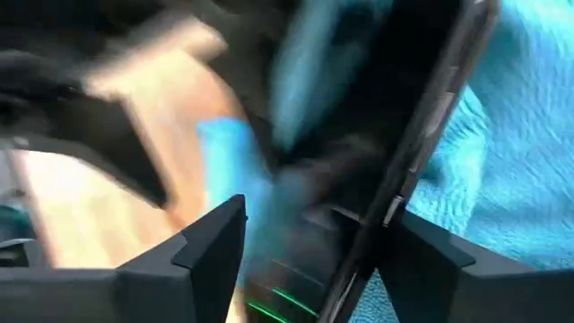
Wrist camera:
Q1. Find how much the turquoise cloth at (495, 192) is above or below the end effector axis, per the wrist camera.
A1. up: 2 millimeters

Q2. Would a move to the left bring the gripper in line with the turquoise cloth at (495, 192)? Return a boolean.
A2. false

Q3. I need the approach-axis distance from the fingertips to the turquoise cloth at (495, 192).
A3. 10 millimeters

